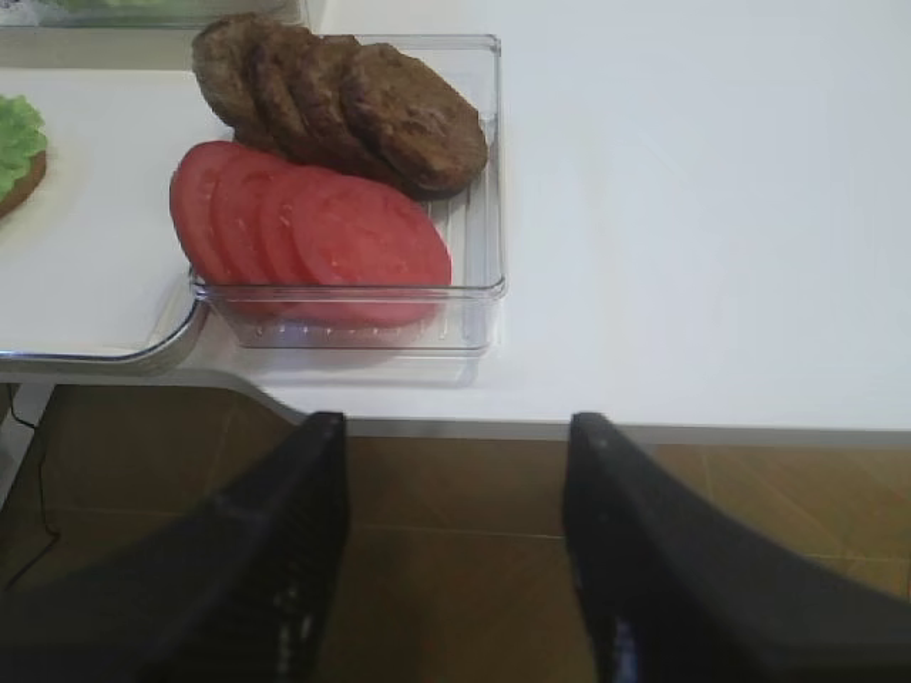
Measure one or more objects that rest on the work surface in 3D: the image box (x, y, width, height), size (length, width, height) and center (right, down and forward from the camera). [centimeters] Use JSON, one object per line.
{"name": "clear plastic container", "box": [192, 36, 315, 320], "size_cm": [19.5, 12.7, 4.6], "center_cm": [-3.6, -8.3, 35.9]}

